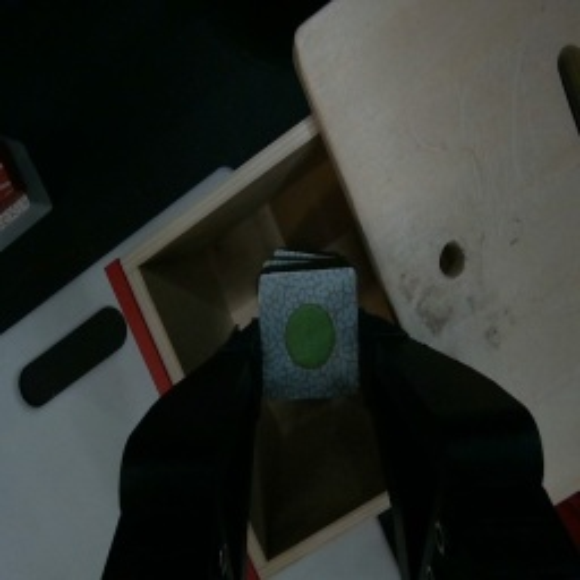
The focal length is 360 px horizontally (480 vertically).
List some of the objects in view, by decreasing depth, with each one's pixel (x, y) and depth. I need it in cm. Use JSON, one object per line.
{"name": "white cutting board", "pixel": [60, 461], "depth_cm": 23.9}
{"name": "red and gray box", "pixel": [23, 200], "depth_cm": 20.6}
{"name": "light wooden board", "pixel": [447, 125], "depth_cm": 11.2}

